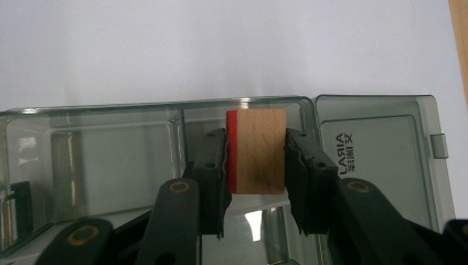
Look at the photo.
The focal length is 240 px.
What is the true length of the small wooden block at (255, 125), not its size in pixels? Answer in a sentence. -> A ruler laid along the small wooden block at (255, 125) would read about 2.9 centimetres.
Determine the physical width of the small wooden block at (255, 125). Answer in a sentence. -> A gripper closing on the small wooden block at (255, 125) needs an opening of about 2.0 centimetres.
